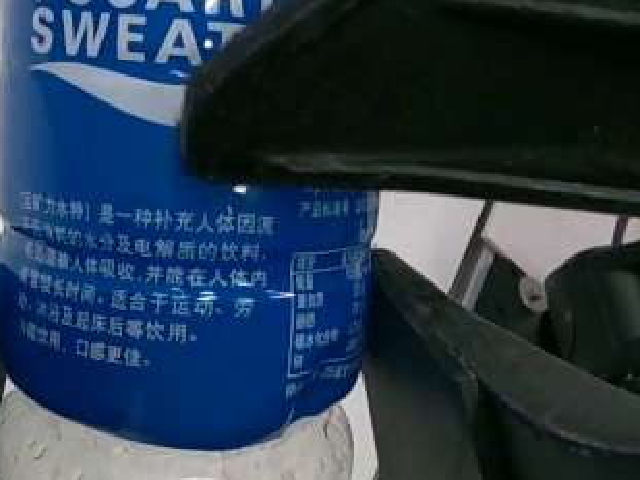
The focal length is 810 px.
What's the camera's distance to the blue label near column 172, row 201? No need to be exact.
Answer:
approximately 107 mm
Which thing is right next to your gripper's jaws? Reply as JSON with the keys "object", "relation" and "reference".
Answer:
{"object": "bottle", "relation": "next to", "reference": "gripper jaws"}
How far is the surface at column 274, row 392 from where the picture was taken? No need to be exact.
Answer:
approximately 116 mm
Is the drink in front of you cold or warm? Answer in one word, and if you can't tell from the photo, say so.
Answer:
Unknown
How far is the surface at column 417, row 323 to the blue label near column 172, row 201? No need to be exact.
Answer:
approximately 36 mm
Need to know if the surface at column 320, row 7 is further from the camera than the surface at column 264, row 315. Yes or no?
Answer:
no
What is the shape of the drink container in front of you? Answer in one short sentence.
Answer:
It is roughly cylindrical.
